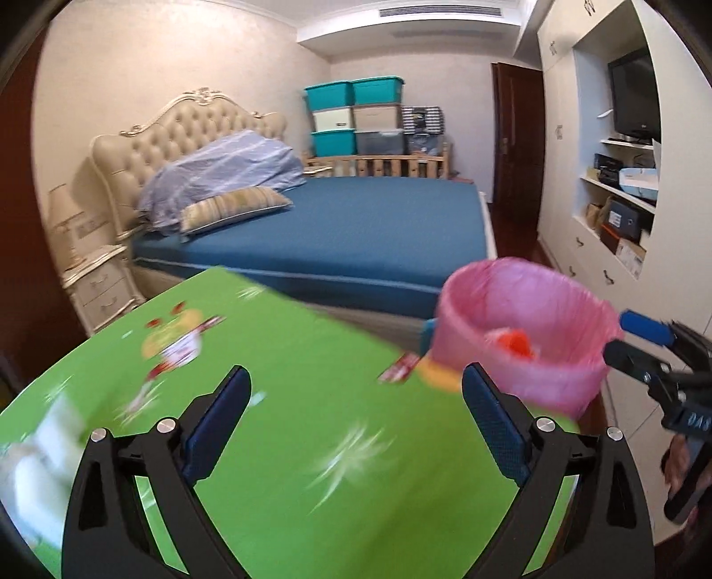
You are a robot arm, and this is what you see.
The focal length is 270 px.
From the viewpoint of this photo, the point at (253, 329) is 12.1 in away.
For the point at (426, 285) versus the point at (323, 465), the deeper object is the point at (426, 285).
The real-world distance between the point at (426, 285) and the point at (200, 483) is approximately 26.0 in.
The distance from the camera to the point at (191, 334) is 11.9 in.
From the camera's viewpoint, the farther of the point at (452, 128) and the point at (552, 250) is the point at (452, 128).
